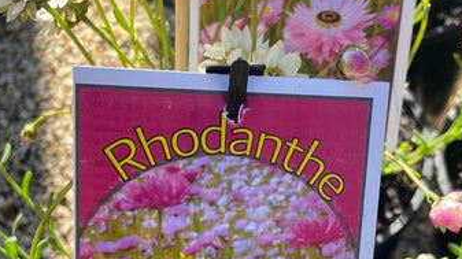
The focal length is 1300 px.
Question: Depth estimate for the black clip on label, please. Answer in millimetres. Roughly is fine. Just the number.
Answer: 334

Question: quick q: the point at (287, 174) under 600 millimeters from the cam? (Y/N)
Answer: Y.

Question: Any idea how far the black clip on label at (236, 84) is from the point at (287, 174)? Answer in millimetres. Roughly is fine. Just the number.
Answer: 31

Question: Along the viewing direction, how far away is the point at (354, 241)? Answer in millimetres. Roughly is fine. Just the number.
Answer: 360

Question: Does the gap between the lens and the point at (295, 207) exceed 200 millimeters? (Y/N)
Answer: Y.

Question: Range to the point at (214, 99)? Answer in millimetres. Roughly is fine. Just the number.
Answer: 340

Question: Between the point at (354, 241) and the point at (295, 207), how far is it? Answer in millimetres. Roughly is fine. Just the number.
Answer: 20

